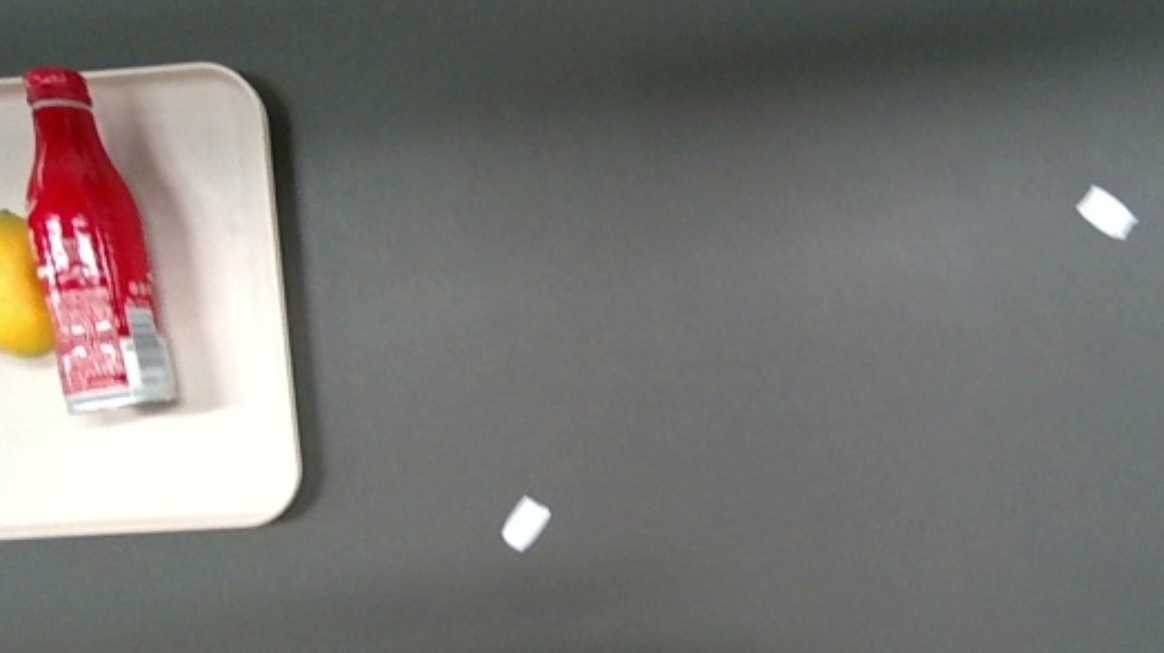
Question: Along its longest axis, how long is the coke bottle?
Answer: Somewhere around 7.2 inches.

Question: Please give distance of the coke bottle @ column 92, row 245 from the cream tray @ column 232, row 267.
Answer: Looks like 2.7 inches.

